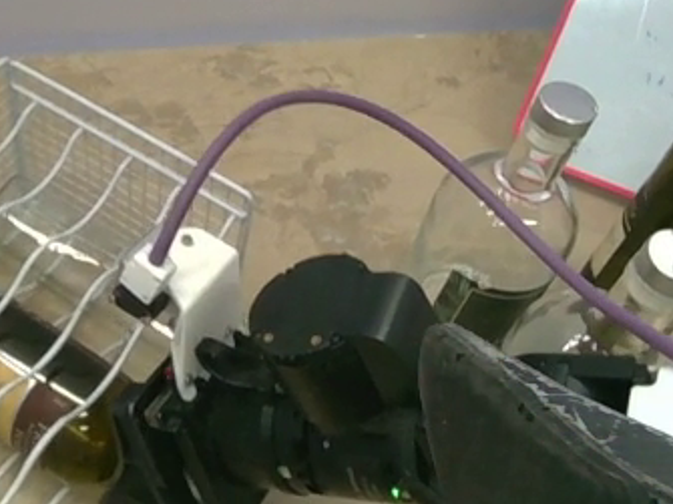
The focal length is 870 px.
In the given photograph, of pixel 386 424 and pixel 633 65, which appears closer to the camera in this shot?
pixel 386 424

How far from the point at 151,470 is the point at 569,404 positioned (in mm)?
348

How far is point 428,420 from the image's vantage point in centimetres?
14.9

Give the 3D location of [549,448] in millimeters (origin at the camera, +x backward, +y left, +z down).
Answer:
(-101, -23, 22)

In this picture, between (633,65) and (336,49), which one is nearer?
(633,65)

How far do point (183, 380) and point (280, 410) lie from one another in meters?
0.049

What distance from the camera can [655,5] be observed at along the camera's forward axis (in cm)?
74.1

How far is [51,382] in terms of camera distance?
1.617ft

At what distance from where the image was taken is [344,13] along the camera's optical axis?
0.847 metres

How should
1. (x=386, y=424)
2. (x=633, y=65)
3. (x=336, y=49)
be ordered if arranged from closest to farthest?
(x=386, y=424)
(x=633, y=65)
(x=336, y=49)

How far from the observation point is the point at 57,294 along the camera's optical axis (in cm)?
61.4

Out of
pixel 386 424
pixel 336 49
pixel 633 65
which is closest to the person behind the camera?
pixel 386 424

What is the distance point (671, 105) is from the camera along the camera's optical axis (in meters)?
0.752

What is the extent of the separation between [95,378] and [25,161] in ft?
0.705

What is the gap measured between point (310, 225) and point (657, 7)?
0.337 meters

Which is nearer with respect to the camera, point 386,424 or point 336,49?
point 386,424

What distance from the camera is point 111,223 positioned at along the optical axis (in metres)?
0.640

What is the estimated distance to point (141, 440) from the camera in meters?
0.414

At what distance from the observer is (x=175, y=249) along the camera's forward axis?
413 mm

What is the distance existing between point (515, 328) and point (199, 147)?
0.330 meters

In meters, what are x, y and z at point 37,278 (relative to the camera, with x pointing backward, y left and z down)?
(-0.617, 0.222, 0.020)

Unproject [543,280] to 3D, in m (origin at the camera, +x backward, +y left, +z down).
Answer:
(-0.572, -0.127, 0.017)

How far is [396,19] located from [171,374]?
1.818ft
